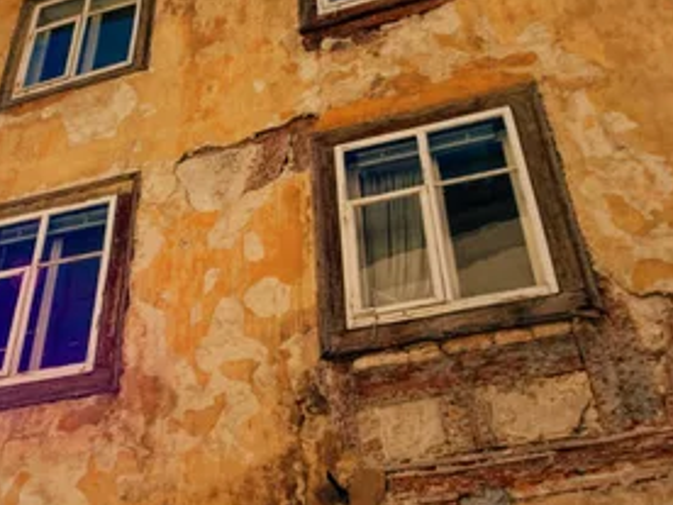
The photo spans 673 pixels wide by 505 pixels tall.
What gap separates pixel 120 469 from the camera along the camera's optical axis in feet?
15.2

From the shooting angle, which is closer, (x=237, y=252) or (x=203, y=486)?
(x=203, y=486)

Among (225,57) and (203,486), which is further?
(225,57)

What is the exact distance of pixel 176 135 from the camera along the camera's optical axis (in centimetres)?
619

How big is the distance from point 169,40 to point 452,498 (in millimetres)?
4826

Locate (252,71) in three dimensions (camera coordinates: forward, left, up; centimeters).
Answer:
(645, 72, 153)

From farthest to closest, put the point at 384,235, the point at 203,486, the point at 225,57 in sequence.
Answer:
1. the point at 225,57
2. the point at 384,235
3. the point at 203,486

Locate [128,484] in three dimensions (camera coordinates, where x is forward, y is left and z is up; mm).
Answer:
(4560, 1263, -1403)

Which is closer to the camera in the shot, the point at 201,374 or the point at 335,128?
the point at 201,374

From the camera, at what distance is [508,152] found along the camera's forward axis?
5490 mm

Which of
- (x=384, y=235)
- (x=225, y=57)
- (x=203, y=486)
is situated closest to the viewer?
(x=203, y=486)

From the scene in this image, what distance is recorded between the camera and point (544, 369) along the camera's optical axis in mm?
4465

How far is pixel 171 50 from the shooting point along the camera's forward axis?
692cm

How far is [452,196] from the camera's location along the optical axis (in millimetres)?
5433

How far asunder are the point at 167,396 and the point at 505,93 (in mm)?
3133

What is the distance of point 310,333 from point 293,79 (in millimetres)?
2372

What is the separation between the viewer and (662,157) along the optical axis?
16.8 feet

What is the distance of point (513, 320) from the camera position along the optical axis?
460 cm

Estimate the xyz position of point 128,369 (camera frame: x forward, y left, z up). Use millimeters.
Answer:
(5031, 1399, -789)

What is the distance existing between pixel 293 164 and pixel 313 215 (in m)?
0.54

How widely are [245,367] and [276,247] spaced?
2.93 feet

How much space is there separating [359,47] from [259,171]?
1.42 meters

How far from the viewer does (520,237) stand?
508 cm
